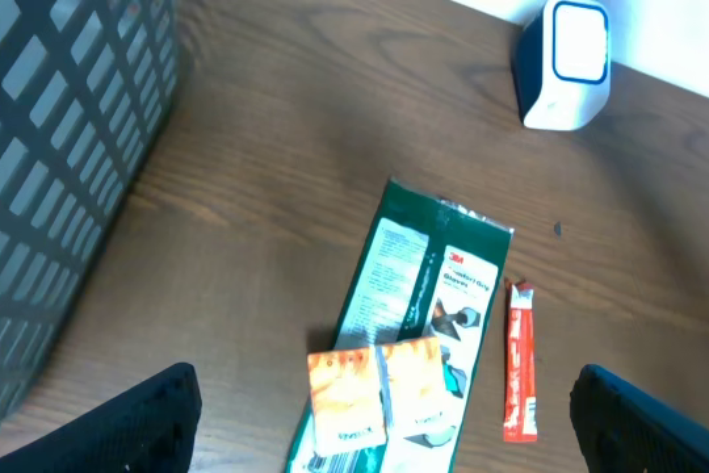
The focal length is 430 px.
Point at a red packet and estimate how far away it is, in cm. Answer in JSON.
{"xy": [520, 392], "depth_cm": 39.9}
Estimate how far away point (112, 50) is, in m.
0.24
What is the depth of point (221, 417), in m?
0.34
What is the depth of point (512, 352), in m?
0.41
